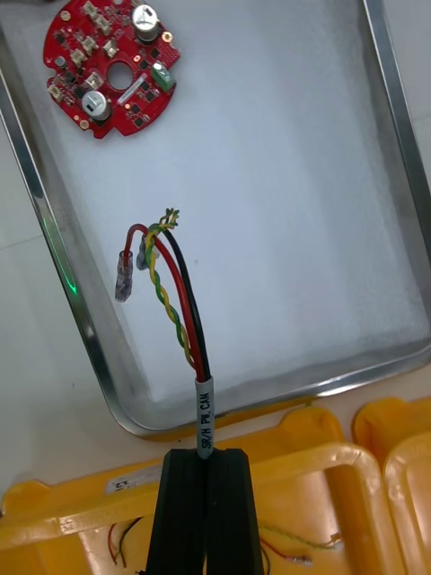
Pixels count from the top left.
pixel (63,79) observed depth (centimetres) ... 24.5
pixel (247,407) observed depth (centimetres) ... 25.7
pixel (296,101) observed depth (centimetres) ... 25.4
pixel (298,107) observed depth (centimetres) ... 25.4
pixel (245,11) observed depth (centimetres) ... 24.6
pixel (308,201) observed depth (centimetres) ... 26.3
